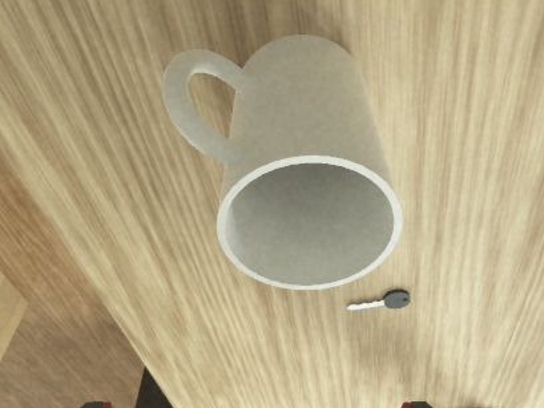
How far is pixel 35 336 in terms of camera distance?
1.886 m

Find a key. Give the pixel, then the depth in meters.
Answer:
(387, 301), 0.378 meters

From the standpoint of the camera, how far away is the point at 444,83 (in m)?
0.257

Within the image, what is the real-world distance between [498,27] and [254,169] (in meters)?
0.161

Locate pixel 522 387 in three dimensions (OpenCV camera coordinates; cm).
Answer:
(26.2, 19.2, 47.6)

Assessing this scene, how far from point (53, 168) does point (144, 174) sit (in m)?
0.057

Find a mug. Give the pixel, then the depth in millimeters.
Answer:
[285,126], 176 millimeters

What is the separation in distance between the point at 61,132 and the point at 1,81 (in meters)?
0.039

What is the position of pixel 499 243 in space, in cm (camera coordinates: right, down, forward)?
(16.7, 2.9, 33.8)

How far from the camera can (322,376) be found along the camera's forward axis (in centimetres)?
46.6

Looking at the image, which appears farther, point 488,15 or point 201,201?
point 201,201

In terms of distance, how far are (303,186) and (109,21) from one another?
130 mm

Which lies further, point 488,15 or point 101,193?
point 101,193

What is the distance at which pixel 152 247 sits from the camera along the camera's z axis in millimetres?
345

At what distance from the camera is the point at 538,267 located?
0.355 m

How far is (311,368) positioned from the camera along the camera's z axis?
456 millimetres

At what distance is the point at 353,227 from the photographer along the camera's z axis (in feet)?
0.717

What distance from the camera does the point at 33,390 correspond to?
7.148ft
